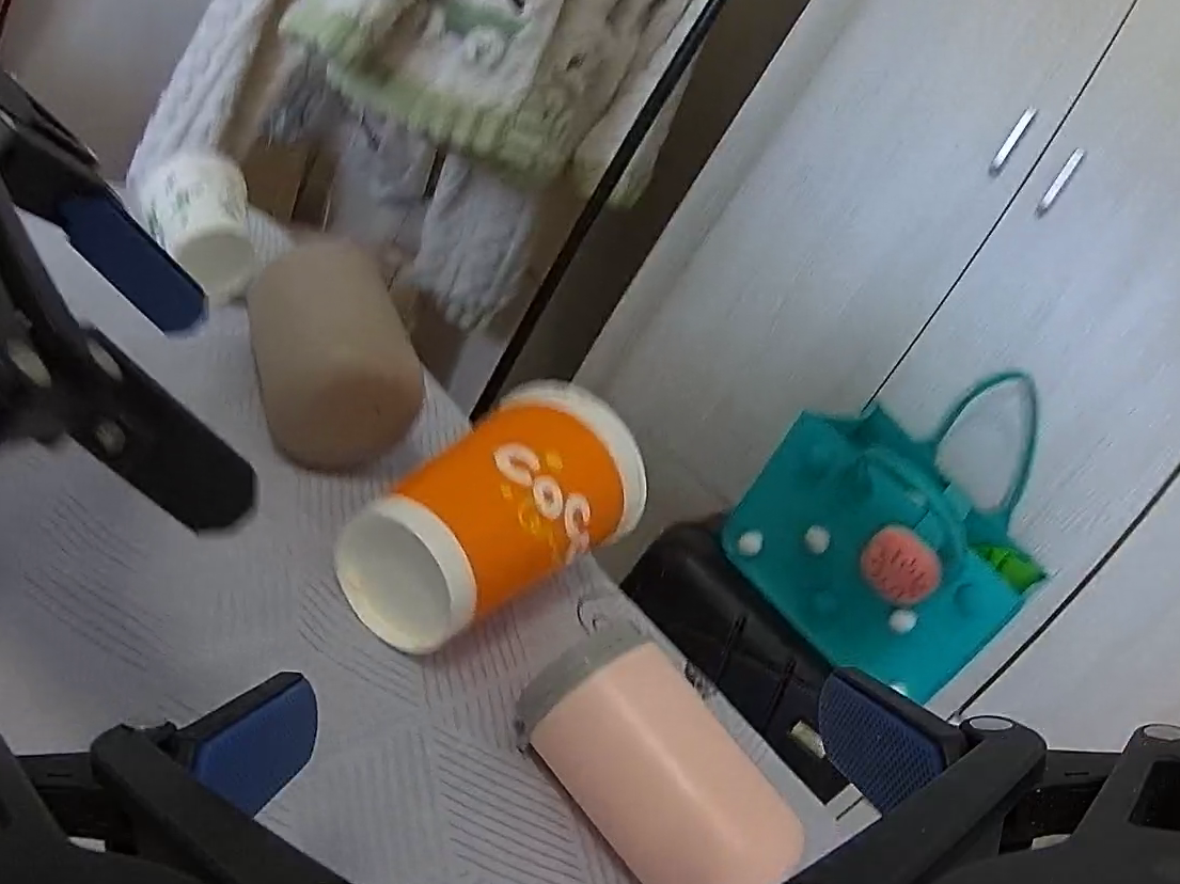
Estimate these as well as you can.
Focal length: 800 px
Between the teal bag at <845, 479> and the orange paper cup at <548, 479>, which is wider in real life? teal bag
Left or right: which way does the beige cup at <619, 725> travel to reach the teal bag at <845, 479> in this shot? right
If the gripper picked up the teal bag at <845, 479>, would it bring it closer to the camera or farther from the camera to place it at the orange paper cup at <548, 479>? closer
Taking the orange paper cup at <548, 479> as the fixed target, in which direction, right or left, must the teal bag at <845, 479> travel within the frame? left
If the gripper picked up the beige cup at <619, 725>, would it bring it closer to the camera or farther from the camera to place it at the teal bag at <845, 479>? farther
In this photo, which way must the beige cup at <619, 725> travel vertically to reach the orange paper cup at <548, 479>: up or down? up
